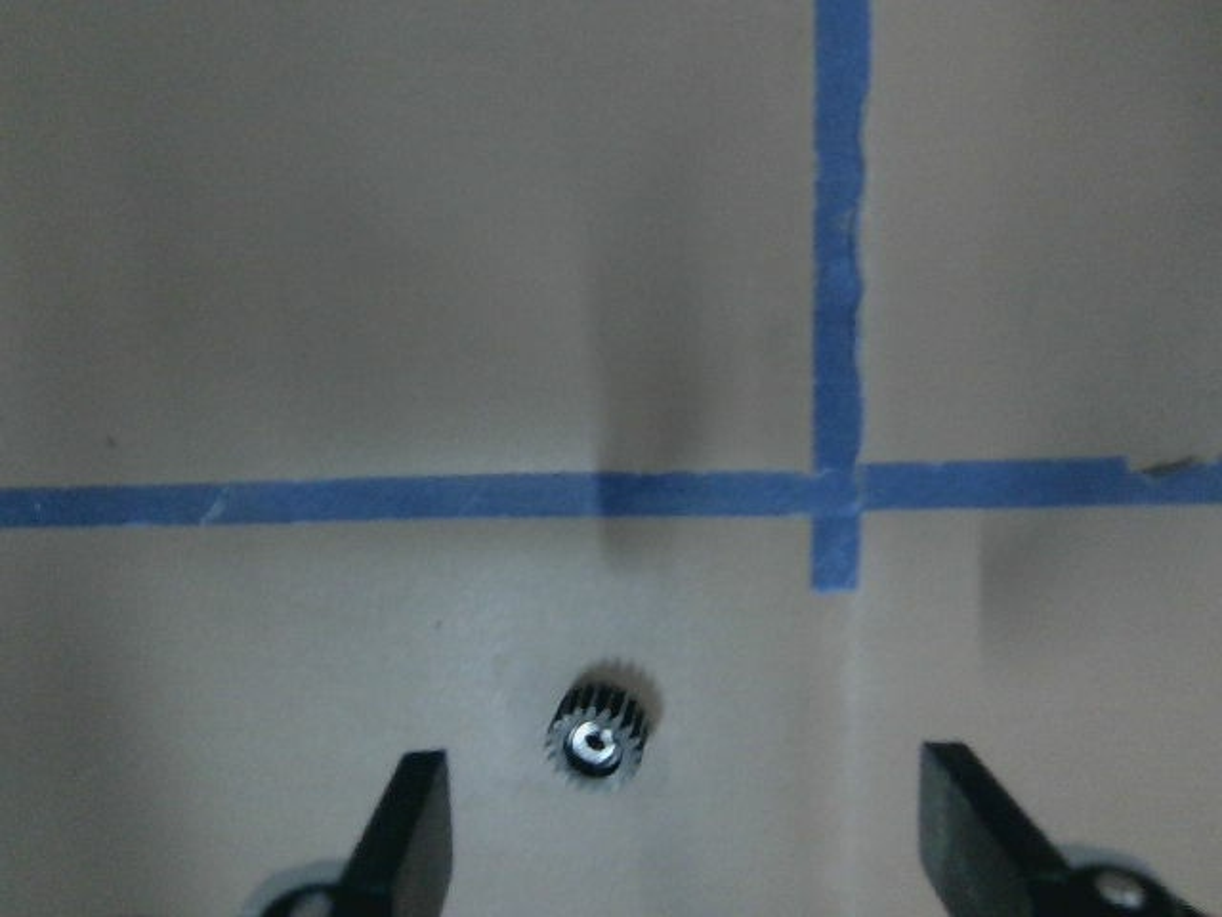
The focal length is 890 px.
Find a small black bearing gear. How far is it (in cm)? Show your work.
Position in the image: (600, 730)
Edge pixels: (581, 783), (613, 687)
Apparent size = sqrt((613 - 581)**2 + (783 - 687)**2) = 101 px
Physical size ~ 2.3 cm
Depth = focal length * physical size / apparent size = 890 * 2.3 / 101 = 20.3 cm
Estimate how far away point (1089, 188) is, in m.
0.161
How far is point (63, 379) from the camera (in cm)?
20.3
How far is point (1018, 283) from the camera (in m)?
0.167
